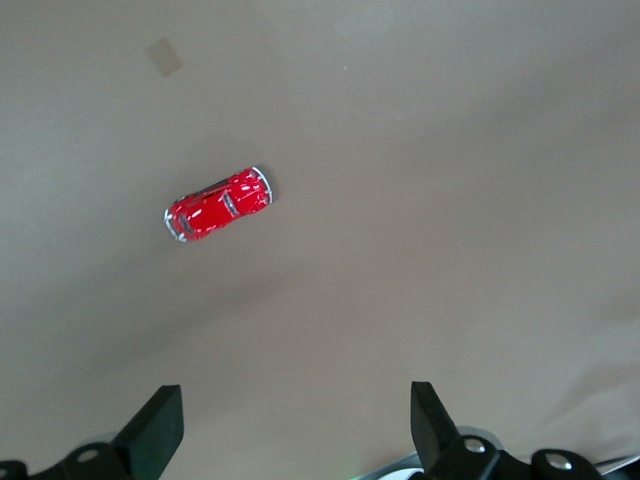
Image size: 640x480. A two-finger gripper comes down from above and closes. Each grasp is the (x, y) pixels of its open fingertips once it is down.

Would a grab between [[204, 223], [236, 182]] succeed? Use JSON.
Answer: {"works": false, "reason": "too_narrow"}

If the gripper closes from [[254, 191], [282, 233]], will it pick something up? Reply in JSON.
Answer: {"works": false, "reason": "finger_hits_object"}

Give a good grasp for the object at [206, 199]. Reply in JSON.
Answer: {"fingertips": [[202, 179], [230, 229]]}

